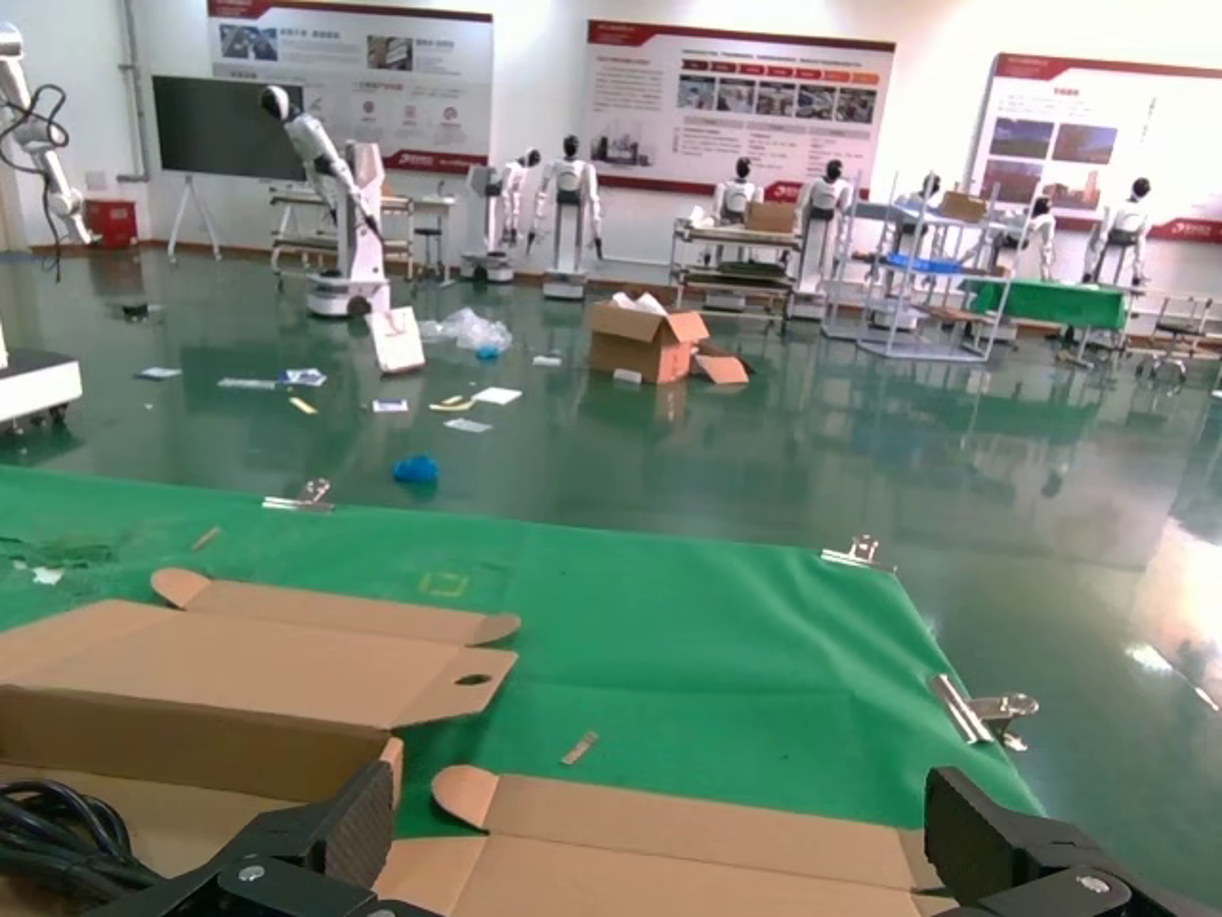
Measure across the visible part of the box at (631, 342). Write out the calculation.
Actual span ≈ 61.9 cm
Endpoints: (592, 338), (692, 349)
Span in pixels = √((692 − 592)² + (349 − 338)²) = 101 px
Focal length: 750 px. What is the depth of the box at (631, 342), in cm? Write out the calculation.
Distance = focal length × actual span / span in pixels = 750 × 61.9 / 101 = 459.7 cm
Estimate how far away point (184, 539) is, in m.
0.708
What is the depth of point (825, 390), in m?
4.713
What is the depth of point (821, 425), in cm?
403.1
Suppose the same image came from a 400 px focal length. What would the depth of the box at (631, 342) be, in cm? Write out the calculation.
Distance = focal length × actual span / span in pixels = 400 × 61.9 / 101 = 245.1 cm
